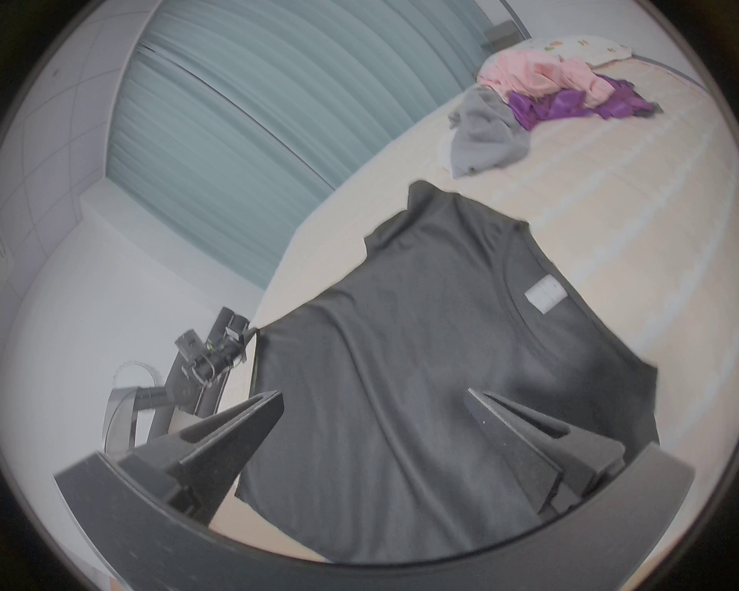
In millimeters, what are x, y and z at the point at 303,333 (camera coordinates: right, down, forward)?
(-141, 82, 404)

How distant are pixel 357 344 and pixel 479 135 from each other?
385mm

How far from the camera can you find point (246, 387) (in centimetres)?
50.4

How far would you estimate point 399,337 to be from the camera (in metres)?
0.229

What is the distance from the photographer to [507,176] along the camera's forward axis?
236 millimetres

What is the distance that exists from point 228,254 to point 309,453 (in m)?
2.510

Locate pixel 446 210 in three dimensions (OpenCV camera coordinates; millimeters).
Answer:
(115, -127, 277)

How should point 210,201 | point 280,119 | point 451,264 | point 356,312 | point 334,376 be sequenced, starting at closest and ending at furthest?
point 451,264
point 334,376
point 356,312
point 280,119
point 210,201

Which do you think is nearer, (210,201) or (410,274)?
(410,274)

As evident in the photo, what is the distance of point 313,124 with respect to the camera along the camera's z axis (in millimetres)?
1100

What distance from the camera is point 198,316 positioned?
70.85 inches

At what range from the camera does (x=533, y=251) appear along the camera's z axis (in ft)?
0.529

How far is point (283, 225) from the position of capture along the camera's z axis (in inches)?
69.32

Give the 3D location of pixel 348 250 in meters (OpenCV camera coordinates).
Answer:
(-0.053, -0.106, 0.475)

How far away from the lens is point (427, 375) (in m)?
0.181

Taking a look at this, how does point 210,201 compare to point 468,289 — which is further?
point 210,201

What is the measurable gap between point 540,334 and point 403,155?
0.738 meters

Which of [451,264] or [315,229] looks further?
[315,229]

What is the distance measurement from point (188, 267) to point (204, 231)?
453 millimetres

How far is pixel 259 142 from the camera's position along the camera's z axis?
1.168 m

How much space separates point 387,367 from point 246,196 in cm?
198.2

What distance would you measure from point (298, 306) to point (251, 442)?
0.475 meters

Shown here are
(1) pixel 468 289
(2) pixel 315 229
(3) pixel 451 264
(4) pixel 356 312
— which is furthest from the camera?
(2) pixel 315 229
